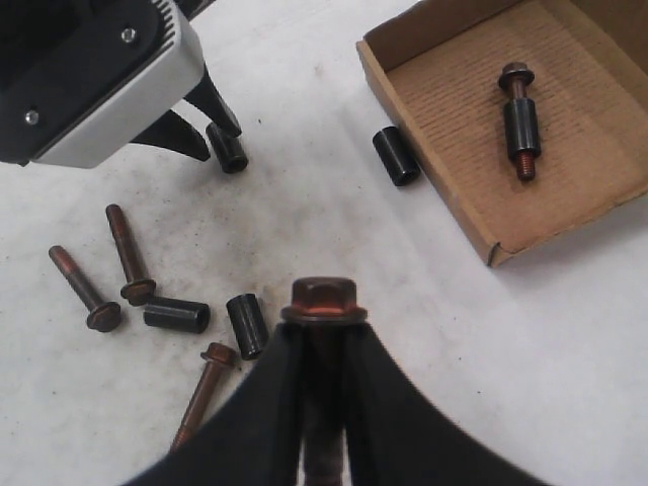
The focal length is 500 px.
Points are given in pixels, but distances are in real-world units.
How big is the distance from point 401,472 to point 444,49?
32.0cm

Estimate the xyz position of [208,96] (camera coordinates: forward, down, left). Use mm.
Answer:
(271, -68, 63)

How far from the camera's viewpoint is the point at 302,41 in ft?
1.192

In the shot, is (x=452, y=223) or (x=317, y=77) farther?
(x=317, y=77)

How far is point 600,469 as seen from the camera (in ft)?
0.778

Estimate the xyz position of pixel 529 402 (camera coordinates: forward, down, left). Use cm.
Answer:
(25.3, 9.2, -10.4)

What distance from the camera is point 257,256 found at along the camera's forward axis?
309 mm

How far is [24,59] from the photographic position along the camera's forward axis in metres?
0.177

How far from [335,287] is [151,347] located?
0.737 feet

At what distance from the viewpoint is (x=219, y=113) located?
11.26 inches

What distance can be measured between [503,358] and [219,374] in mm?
155

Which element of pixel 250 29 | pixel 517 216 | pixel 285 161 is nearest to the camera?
pixel 517 216

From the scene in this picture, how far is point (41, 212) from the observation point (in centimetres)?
35.0

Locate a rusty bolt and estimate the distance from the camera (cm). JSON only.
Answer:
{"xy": [324, 300], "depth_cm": 11.1}

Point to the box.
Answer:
[425,133]

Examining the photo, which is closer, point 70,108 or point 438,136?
point 70,108

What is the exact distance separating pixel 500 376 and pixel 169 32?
0.732ft

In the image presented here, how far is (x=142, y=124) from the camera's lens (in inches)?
7.23

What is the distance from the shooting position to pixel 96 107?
16.8 centimetres
